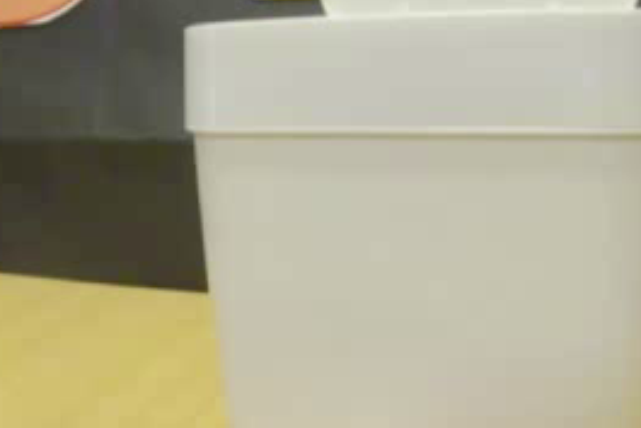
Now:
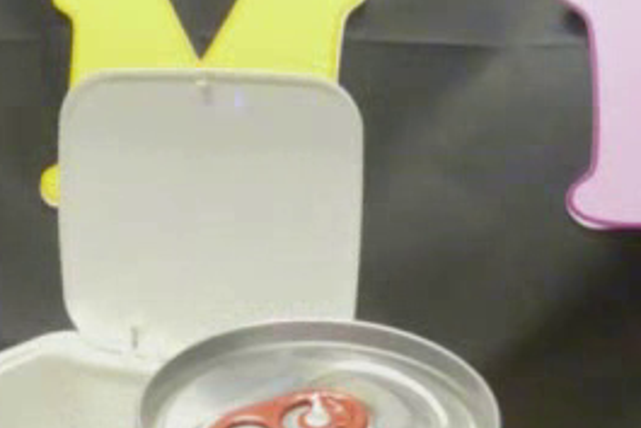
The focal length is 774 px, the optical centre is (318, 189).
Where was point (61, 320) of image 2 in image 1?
hidden
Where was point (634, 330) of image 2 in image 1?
out of view
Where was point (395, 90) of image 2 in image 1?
out of view
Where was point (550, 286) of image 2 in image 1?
out of view
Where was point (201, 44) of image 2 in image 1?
out of view
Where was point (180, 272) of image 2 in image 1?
out of view
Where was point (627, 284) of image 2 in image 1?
out of view
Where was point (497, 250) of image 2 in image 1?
out of view
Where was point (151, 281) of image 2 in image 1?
out of view
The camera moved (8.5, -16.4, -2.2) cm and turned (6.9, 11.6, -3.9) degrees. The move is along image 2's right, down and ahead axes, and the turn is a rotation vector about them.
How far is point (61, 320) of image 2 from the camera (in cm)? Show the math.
Same point in image 1: hidden, so can't triangulate
Depth by eye ~ 81.6 cm
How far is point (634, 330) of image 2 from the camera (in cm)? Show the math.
Same point in image 1: out of view, so can't triangulate
Depth by eye ~ 72.5 cm
